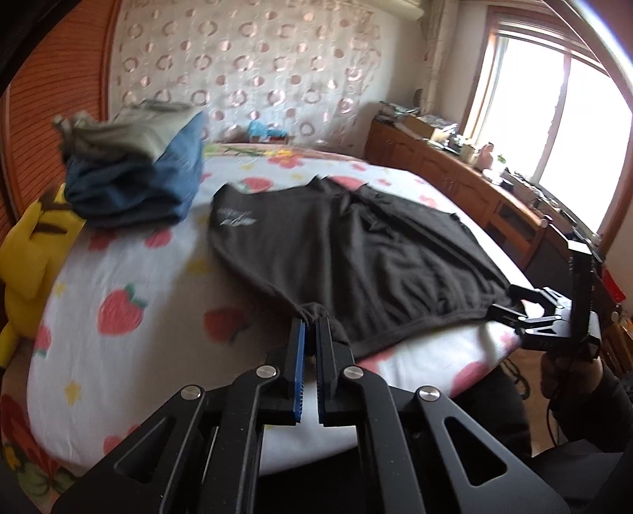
From where the picture was taken, the spot at 460,288 is about 9.9 inches away.
A string stretched from the spot at 419,382 to the spot at 196,305 would measure 7.5 inches.
The spot at 323,238 has a depth from the camera of 10.4 inches.
The depth at the spot at 421,120 is 61.3 inches.
Of the spot at 367,294 and the spot at 220,347, the one farther from the camera is the spot at 367,294.
The direct distance between the spot at 367,294 and the spot at 220,347 works out to 5.2 inches.
In the real scene, the spot at 421,120 and the spot at 460,288 are separated by 75.0 inches, point to point.
From where the picture was taken, the spot at 419,382 is about 6.5 inches away.
